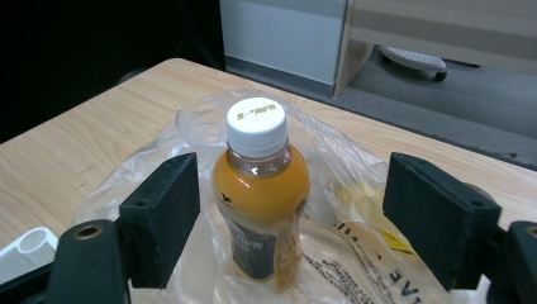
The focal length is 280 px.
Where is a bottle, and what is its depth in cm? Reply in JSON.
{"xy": [260, 172], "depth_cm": 14.2}
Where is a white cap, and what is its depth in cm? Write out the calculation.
Pixel: (257, 136)
Endpoints: (228, 130), (285, 125)
Apparent size = sqrt((285 - 228)^2 + (130 - 125)^2) = 57 px
Real size: about 2.7 cm
Distance = focal length * real size / apparent size = 280 * 2.7 / 57 = 13.3 cm
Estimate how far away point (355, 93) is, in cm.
154.1
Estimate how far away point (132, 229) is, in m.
0.066
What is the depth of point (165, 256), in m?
0.072
